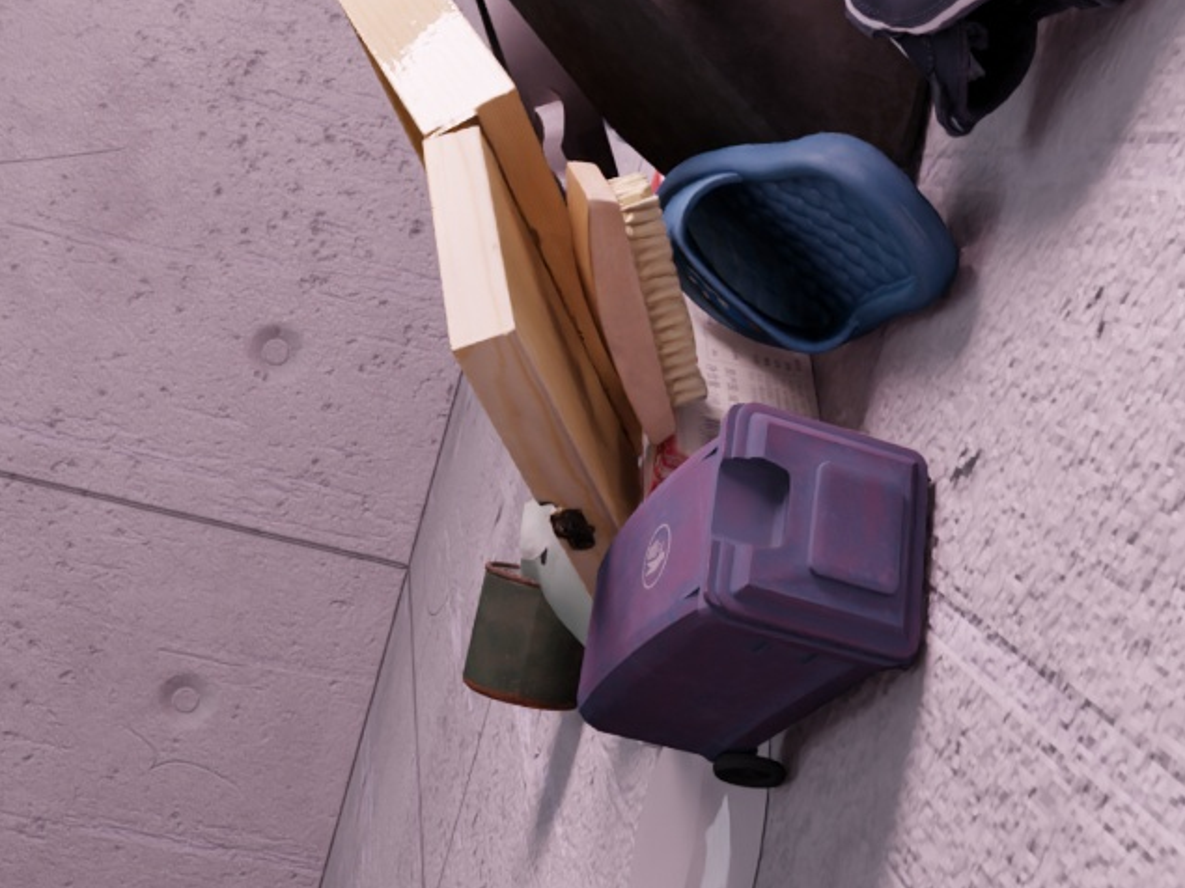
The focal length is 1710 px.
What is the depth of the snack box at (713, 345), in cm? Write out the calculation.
Opposite edges: (649, 173), (668, 473)
Physical size ≈ 14.8 cm
Size in the image = √((668 − 649)² + (473 − 173)²) = 301 px
Distance = focal length × physical size ÷ size in the image = 1710 × 14.8 ÷ 301 = 84.1 cm
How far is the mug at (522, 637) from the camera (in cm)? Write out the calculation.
Opposite edges: (517, 567), (486, 698)
Physical size ≈ 8.9 cm
Size in the image = √((517 − 486)² + (698 − 567)²) = 135 px
Distance = focal length × physical size ÷ size in the image = 1710 × 8.9 ÷ 135 = 112.7 cm
